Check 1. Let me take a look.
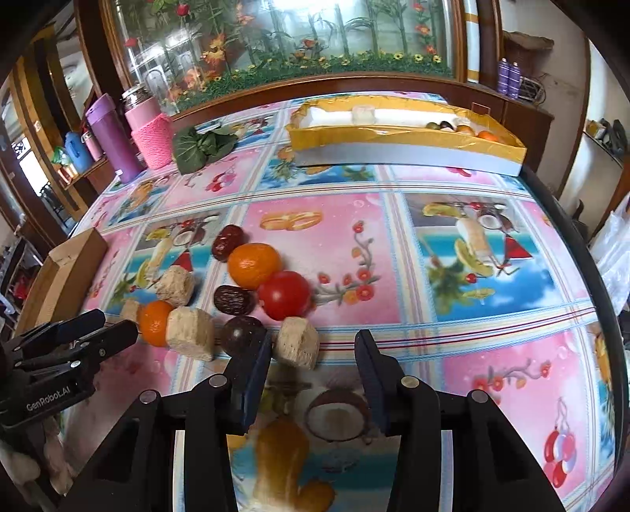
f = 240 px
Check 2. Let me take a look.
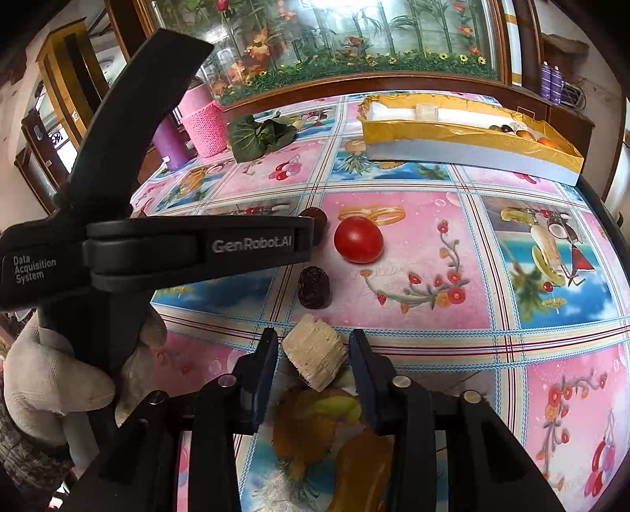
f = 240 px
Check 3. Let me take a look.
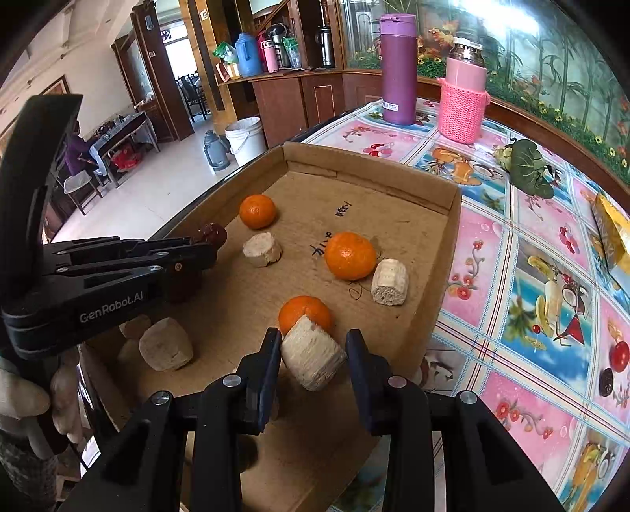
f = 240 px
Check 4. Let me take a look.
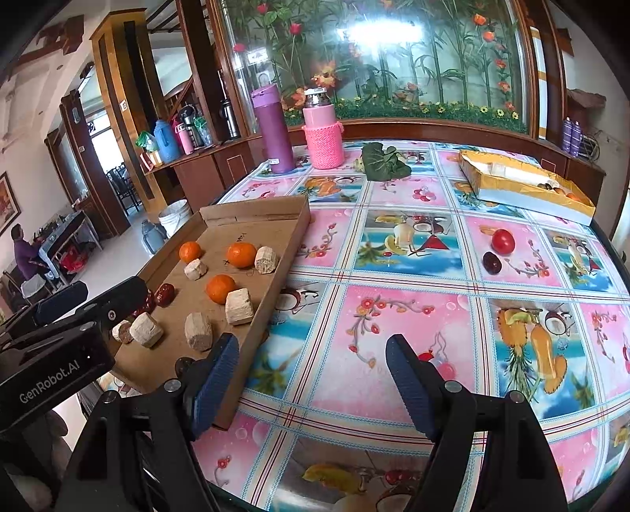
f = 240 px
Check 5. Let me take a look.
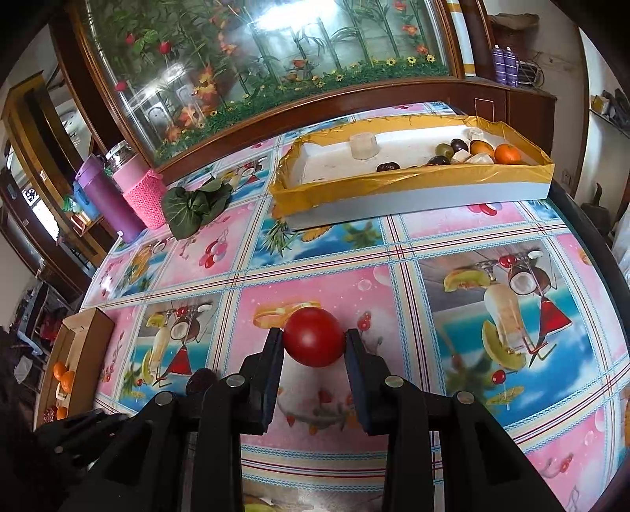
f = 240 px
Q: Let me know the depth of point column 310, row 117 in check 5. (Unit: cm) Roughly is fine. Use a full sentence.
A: Looking through the camera, point column 310, row 117 in check 5 is about 97 centimeters away.
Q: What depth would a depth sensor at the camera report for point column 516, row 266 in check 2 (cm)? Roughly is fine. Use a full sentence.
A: Relative to the camera, point column 516, row 266 in check 2 sits at a depth of 12 centimeters.
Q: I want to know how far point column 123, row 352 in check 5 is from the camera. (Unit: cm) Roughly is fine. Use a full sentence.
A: Point column 123, row 352 in check 5 sits 21 centimeters from the camera.
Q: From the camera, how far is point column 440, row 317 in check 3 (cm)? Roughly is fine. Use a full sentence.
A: The distance from the camera to point column 440, row 317 in check 3 is 15 centimeters.
